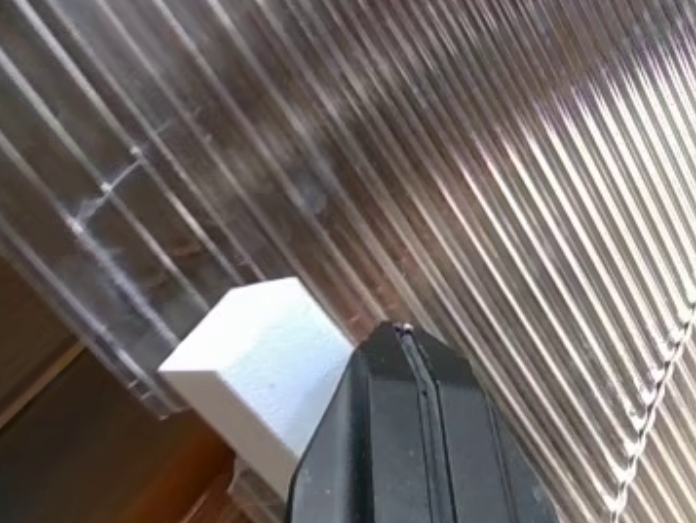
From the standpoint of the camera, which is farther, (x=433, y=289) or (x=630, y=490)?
(x=630, y=490)

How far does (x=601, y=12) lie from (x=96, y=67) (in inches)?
5.82

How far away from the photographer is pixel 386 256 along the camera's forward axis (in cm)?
14.3

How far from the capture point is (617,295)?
0.188 metres

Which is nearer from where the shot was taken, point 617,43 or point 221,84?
point 221,84

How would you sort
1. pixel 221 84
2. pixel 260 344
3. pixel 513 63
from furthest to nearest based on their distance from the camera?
pixel 513 63 → pixel 221 84 → pixel 260 344

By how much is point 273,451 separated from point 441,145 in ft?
0.297

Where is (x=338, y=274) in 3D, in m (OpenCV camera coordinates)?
(-0.002, 0.002, 0.130)

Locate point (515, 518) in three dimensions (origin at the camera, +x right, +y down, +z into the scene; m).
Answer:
(0.016, 0.024, 0.072)

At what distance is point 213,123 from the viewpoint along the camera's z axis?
125mm

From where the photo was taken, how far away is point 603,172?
0.196 m

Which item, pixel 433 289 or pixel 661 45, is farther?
pixel 661 45

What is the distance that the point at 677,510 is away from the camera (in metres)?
0.199

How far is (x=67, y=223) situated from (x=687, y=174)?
7.25 inches

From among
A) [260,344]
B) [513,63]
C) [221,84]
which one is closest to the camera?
[260,344]

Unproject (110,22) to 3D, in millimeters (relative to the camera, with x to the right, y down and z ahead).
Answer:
(-33, -34, 109)

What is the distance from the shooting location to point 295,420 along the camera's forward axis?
89 millimetres

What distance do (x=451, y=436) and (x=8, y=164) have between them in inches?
2.49

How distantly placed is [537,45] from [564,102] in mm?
15

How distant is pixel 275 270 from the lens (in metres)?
0.125

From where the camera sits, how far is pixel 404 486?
7.1 cm

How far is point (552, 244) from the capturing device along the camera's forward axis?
0.585 ft
